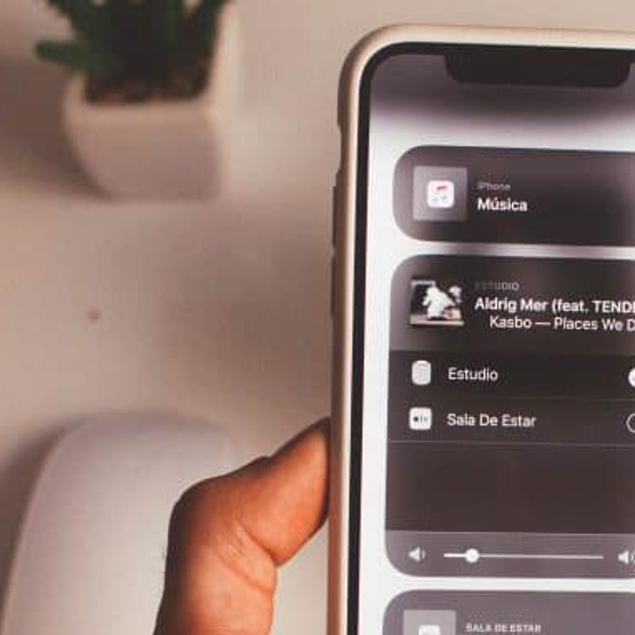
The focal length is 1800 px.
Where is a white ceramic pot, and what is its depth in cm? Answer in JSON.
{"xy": [163, 133], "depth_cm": 47.1}
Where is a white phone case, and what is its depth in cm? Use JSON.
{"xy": [346, 346], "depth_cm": 38.1}
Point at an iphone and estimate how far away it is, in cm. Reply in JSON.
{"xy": [526, 404], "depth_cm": 39.0}
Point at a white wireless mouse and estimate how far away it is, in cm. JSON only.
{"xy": [95, 584], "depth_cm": 43.8}
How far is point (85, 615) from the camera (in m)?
0.434
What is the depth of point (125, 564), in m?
0.441
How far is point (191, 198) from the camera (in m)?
0.497
